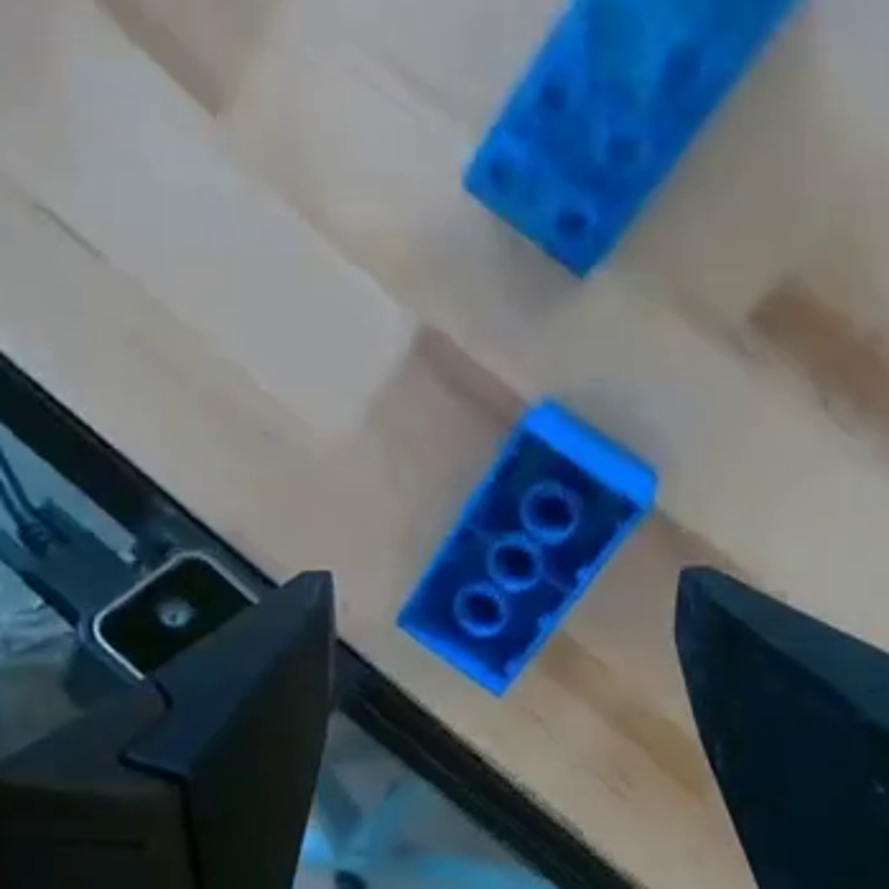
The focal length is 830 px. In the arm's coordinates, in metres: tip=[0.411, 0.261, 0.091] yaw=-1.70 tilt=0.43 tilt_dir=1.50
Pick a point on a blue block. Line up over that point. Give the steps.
Blue block: pixel (559, 505)
Where the gripper would land: (650, 409)
Offset right in the picture: about -0.015 m
Offset up in the picture: about -0.020 m
Picture right, in the arm's axes = (cos(yaw), sin(yaw)) = (cos(-1.70), sin(-1.70)) = (-0.129, -0.992)
Picture up, in the arm's axes = (-sin(yaw), cos(yaw)) = (0.992, -0.129)
Move = offset right * picture right + offset up * picture up = -0.015 * (-0.129, -0.992) + (-0.020) * (0.992, -0.129) = (-0.018, 0.017) m
Goal = tip + move = (0.411, 0.261) + (-0.018, 0.017) = (0.393, 0.278) m
Length of the move = sqrt((-0.018)^2 + 0.017^2) = 0.025 m
Lined up before the move (within 0.02 m)? 0.025 >= 0.02, so no
